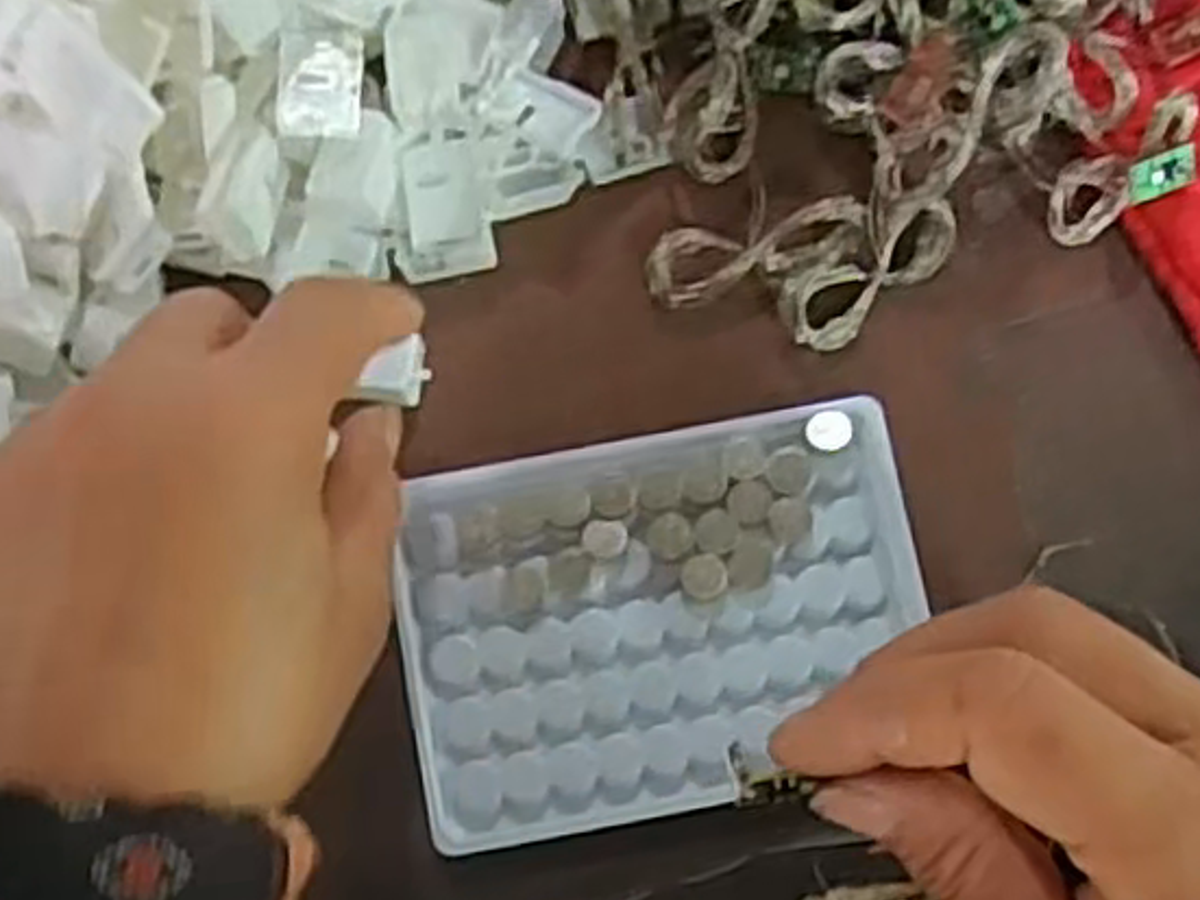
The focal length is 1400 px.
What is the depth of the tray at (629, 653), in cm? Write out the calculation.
Endpoints: (401, 674), (922, 577)
Actual size ≈ 13.3 cm
Apparent size = √((922 - 401)² + (674 - 577)²) = 530 px
Depth = focal length × actual size / apparent size = 1400 × 13.3 / 530 = 35.1 cm
